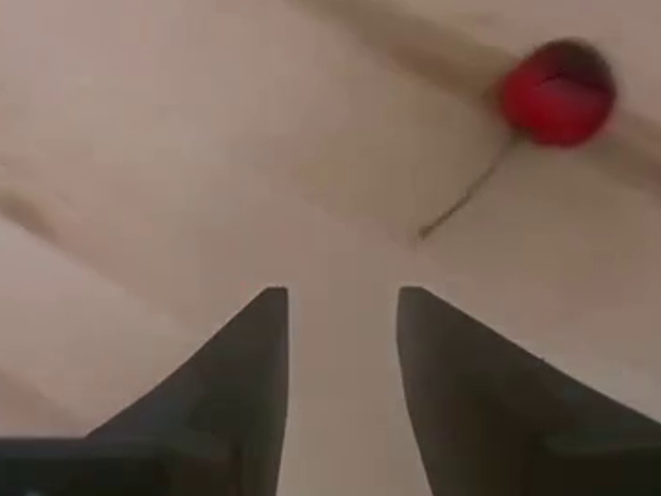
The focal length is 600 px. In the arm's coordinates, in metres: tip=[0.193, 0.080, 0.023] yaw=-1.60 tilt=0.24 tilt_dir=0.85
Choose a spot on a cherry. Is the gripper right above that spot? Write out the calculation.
Cherry: at (557, 90)
Going straight down, the gripper lands at: (366, 247)
Error right in the image: about 0.041 m
Error up in the image: about 0.038 m
Image right, in the arm's axes = (cos(yaw), sin(yaw)) = (cos(-1.60), sin(-1.60)) = (-0.029, -1.000)
Image up, in the arm's axes = (-sin(yaw), cos(yaw)) = (1.000, -0.029)
Move = error right * image right + error up * image up = 0.041 * (-0.029, -1.000) + 0.038 * (1.000, -0.029) = (0.037, -0.042) m
Goal = tip + move = (0.193, 0.080) + (0.037, -0.042) = (0.230, 0.038) m
Length of the move = sqrt(0.037^2 + (-0.042)^2) = 0.056 m
Lined up (within 0.02 m)? 0.056 >= 0.02, so no
